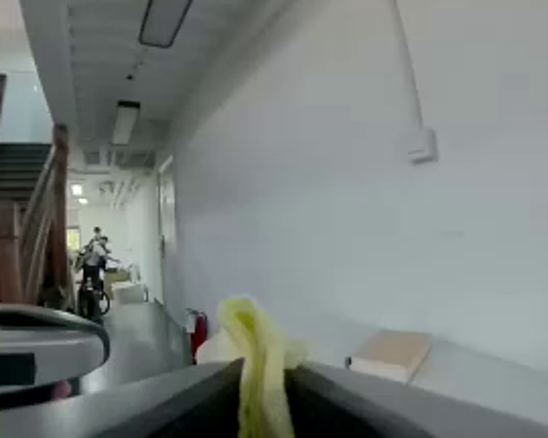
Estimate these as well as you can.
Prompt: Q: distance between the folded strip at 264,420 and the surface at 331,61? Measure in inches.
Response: I get 50.3 in.

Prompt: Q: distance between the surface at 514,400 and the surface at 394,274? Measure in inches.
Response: I get 20.3 in.

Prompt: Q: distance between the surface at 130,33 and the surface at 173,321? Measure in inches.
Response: I get 129.9 in.

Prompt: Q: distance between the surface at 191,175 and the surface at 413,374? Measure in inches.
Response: I get 101.5 in.

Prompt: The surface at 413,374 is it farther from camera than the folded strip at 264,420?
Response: Yep

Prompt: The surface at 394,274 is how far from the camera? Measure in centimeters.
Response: The surface at 394,274 sits about 93.9 cm away.

